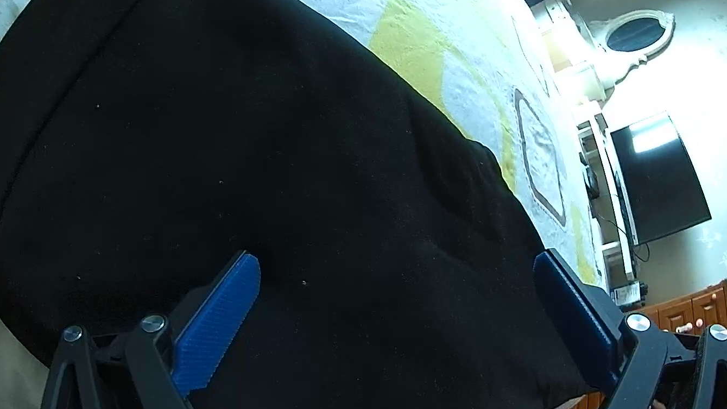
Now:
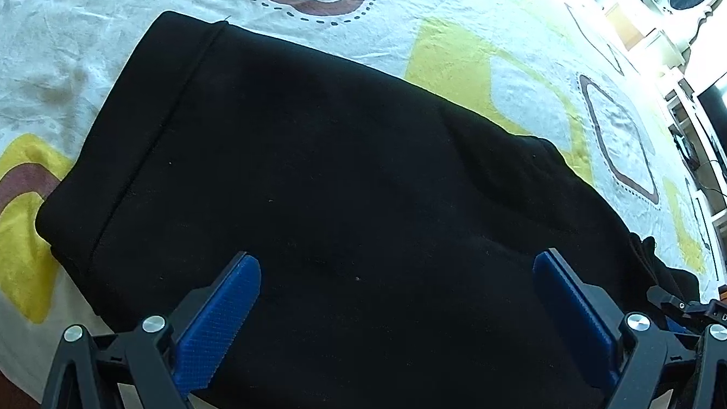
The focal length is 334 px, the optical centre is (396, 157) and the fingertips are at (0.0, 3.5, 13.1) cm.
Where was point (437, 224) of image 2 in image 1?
[392, 223]
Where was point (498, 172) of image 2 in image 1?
[449, 173]
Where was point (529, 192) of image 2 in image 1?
[472, 198]
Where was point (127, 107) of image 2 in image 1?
[57, 15]
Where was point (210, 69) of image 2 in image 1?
out of view
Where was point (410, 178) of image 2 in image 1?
[372, 166]
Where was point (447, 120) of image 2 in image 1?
[411, 110]
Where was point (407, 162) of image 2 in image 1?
[371, 147]
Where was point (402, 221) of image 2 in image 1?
[359, 216]
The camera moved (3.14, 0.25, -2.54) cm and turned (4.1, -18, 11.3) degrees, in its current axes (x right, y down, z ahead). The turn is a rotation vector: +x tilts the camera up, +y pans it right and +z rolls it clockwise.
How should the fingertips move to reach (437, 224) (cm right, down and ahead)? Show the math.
Same point in image 1: (392, 223)
Lens distortion: small
With the camera's turn undone = (392, 223) rotated by (-4.1, 18, -11.3) degrees = (517, 241)
Shift in x = 517 - 437 = 80 px
Pixels from centre = 517 - 396 = 121 px
Depth = (focal length * move right - pixels from centre * move ahead) / shift = (334 * 3.14 - 121 * (-2.54)) / 80 = (1048.76 - (-307.34)) / 80 = 1356.1 / 80 = 17.0 cm
Right of the camera = (x - centre x) * depth / focal length = (437 - 396) * 17.0 / 334 = 2.1 cm
Down from the camera = (y - centre y) * depth / focal length = (224 - 157) * 17.0 / 334 = 3.4 cm
Offset = (right, down, depth) - fingertips = (2.1, 3.4, 17.0) - (0.0, 3.5, 13.1) = (2.1, -0.1, 3.9) cm
Would closing now pinch that exact spot? no
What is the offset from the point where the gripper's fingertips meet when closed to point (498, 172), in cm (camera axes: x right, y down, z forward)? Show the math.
Same point in image 1: (449, 173)
Lens distortion: small
With the camera's turn undone = (449, 173) rotated by (-4.1, 18, -11.3) degrees = (571, 177)
Shift in x = 571 - 498 = 73 px
Pixels from centre = 571 - 396 = 175 px
Depth = (focal length * move right - pixels from centre * move ahead) / shift = (334 * 3.14 - 175 * (-2.54)) / 73 = (1048.76 - (-444.5)) / 73 = 1493.26 / 73 = 20.5 cm
Right of the camera ~ 6.4 cm
Down from the camera ~ 1.0 cm
Offset = (right, down, depth) - fingertips = (6.4, 1.0, 20.5) - (0.0, 3.5, 13.1) = (6.4, -2.5, 7.4) cm
Would closing now pinch that exact spot? no
